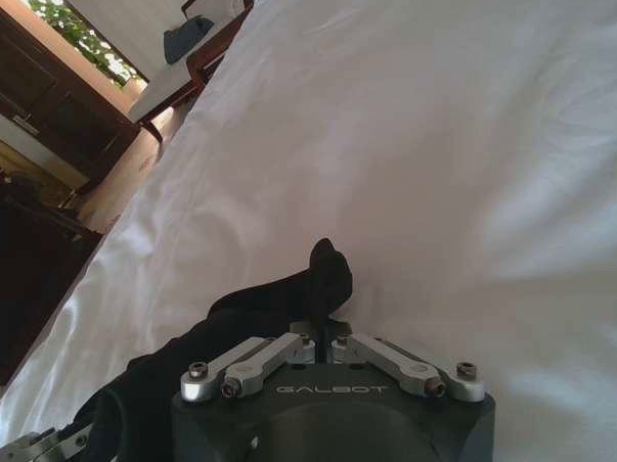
camera to the shirt at (331, 278) distance pls
Report lengths in cm.
Somewhere near 21.6 centimeters.
camera to the point at (152, 323) distance pls
Report lengths in cm.
Somewhere near 34.4 centimeters.
camera to the point at (338, 126) distance pls
Report lengths in cm.
Somewhere near 35.2 centimeters.
camera to the point at (408, 316) distance pls
Report lengths in cm.
Somewhere near 20.1 centimeters.
